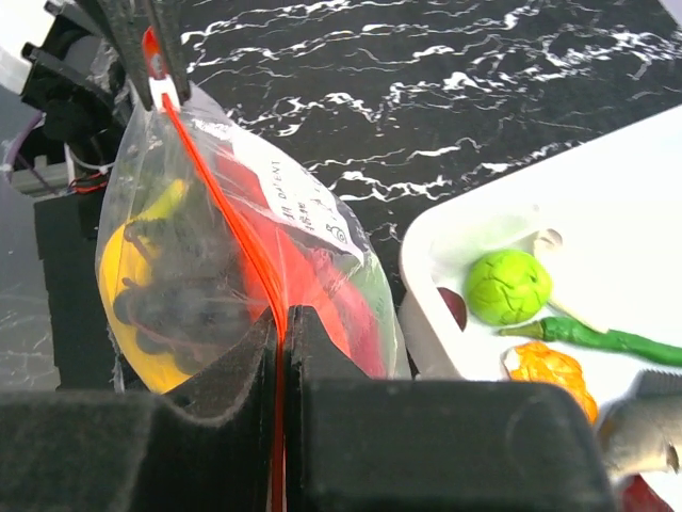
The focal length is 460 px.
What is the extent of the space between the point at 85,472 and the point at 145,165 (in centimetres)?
17.9

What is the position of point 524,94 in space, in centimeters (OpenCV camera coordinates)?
(22.0, -19.4, 57.0)

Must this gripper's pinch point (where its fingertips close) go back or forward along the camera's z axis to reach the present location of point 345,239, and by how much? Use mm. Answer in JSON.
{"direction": "forward", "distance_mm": 42}

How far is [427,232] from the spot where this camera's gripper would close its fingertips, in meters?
0.183

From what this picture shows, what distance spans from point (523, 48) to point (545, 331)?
378 millimetres

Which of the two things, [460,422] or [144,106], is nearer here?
[460,422]

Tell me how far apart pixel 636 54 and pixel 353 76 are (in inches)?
14.88

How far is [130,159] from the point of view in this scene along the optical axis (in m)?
0.195

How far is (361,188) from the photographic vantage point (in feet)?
1.608

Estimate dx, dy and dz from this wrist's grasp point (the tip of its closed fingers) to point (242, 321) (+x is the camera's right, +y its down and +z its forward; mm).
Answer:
(-17, 4, 11)

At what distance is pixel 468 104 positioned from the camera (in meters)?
0.554

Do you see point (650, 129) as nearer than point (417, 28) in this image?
Yes

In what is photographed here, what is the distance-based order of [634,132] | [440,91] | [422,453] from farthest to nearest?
[440,91] → [634,132] → [422,453]

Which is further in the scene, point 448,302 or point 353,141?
point 353,141

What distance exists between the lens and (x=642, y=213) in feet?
1.672

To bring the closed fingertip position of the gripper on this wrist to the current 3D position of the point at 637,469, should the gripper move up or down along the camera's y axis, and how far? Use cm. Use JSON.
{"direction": "down", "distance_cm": 14.6}

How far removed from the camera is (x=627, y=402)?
0.409 meters

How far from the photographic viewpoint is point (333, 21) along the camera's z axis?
58.4 centimetres

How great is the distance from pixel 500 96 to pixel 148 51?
1.579ft

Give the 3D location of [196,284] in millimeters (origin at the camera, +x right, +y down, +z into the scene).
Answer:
(-55, 11, 172)

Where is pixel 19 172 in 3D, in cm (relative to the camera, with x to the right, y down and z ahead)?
(-33.0, -8.6, 45.1)

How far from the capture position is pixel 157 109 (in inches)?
7.22

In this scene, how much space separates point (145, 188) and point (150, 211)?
11 millimetres

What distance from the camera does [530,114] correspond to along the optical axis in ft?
1.833

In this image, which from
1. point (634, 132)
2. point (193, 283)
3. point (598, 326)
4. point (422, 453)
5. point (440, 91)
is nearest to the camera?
point (422, 453)

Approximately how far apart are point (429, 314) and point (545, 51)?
1.571 feet

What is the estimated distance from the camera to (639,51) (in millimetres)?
624
